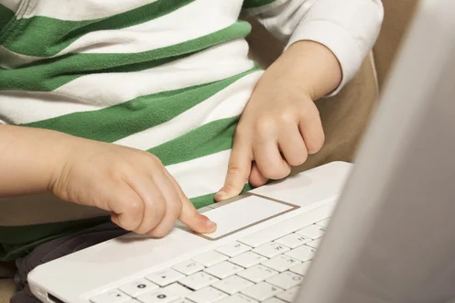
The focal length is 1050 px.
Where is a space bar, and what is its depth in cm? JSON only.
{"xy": [288, 225], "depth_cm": 66.6}
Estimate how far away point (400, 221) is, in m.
0.46
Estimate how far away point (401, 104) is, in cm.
43.3
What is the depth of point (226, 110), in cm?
80.1
